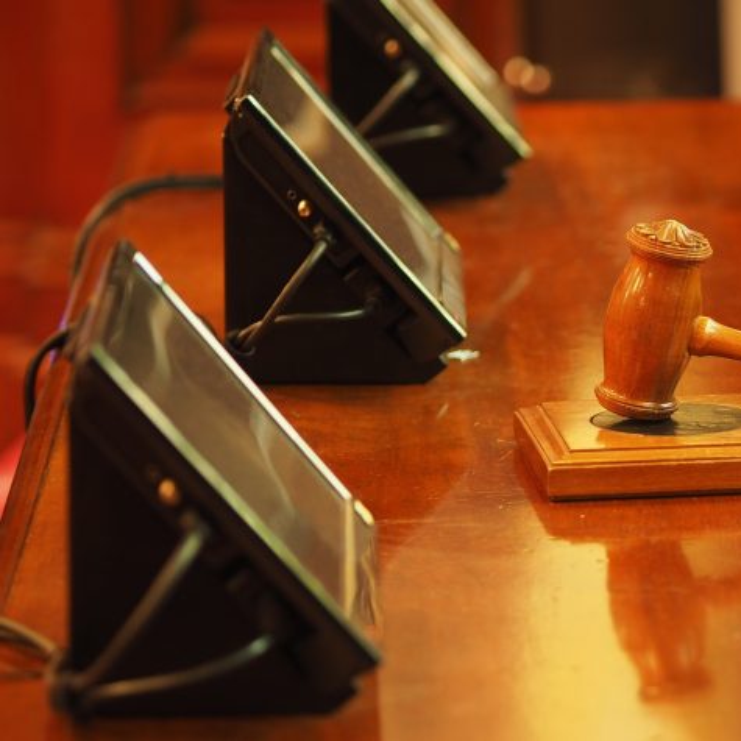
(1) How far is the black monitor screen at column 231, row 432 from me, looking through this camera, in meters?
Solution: roughly 1.658 m
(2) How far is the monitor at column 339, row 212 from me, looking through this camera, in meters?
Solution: roughly 2.063 m
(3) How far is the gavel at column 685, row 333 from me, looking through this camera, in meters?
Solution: roughly 1.913 m
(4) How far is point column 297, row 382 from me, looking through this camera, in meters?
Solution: roughly 2.144 m
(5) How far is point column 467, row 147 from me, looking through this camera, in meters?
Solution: roughly 2.697 m
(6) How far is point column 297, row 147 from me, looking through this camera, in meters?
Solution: roughly 2.053 m
